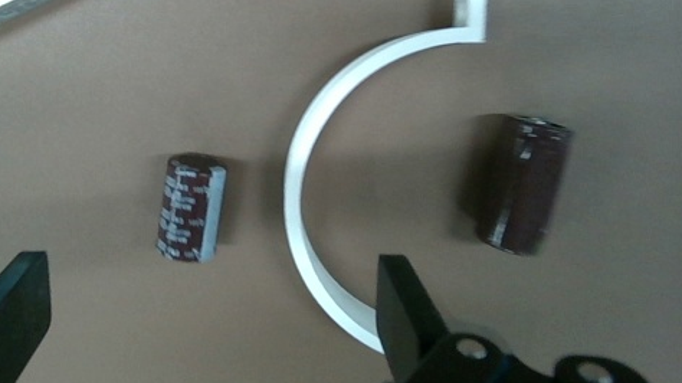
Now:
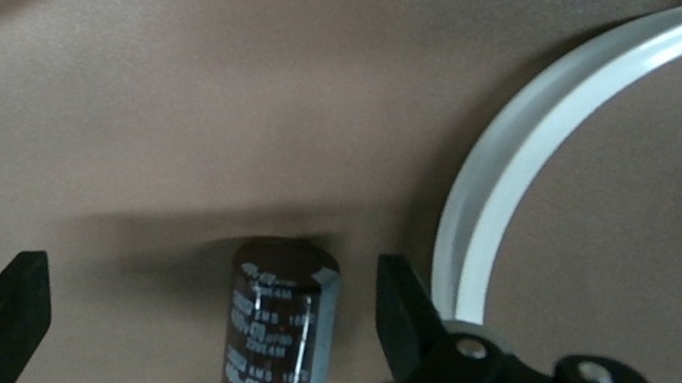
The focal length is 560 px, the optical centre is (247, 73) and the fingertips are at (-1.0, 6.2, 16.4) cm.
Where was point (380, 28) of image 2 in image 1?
[259, 34]
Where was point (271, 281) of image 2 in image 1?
[185, 168]
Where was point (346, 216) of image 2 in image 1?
[235, 141]
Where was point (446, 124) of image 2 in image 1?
[294, 91]
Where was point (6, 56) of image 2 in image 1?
[45, 39]
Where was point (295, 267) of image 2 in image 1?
[200, 162]
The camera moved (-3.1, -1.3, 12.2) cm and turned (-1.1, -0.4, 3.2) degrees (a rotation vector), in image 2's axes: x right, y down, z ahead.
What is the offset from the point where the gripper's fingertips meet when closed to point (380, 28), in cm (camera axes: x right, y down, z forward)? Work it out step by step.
In image 1: (259, 34)
Lens distortion: small
Corrected for the turn = (259, 34) rotated by (1.1, 0.4, -3.2) degrees = (260, 22)
Shift in x = 260 − 380 = -120 px
Pixels from centre = 260 − 247 = 13 px
Depth = (focal length × move right − pixels from centre × move ahead) / shift = (560 × (-3.1) − 13 × 12.2) / (-120) = (-1736 − 158.6) / (-120) = -1894.6 / (-120) = 15.8 cm
Right of the camera = (x − centre x) × depth / focal length = (380 − 247) × 15.8 / 560 = 3.8 cm
Down from the camera = (y − centre y) × depth / focal length = (28 − 73) × 15.8 / 560 = -1.3 cm
Offset = (right, down, depth) − fingertips = (3.8, -1.3, 15.8) − (-1.0, 6.2, 16.4) = (4.8, -7.5, -0.6) cm
Is that point where the fingertips would close? no
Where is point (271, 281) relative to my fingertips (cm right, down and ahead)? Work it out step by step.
In image 1: (185, 168)
Lens distortion: small
Corrected for the turn = (185, 168) rotated by (1.1, 0.4, -3.2) degrees = (194, 160)
Shift in y = 160 − 281 = -121 px
Pixels from centre = 160 − 73 = 87 px
Depth = (focal length × move down − pixels from centre × move ahead) / shift = (560 × (-1.3) − 87 × 12.2) / (-121) = (-728 − 1061.4) / (-121) = -1789.4 / (-121) = 14.8 cm
Right of the camera = (x − centre x) × depth / focal length = (271 − 247) × 14.8 / 560 = 0.6 cm
Down from the camera = (y − centre y) × depth / focal length = (281 − 73) × 14.8 / 560 = 5.5 cm
Offset = (right, down, depth) − fingertips = (0.6, 5.5, 14.8) − (-1.0, 6.2, 16.4) = (1.6, -0.7, -1.6) cm
Is that point where the fingertips would close? yes
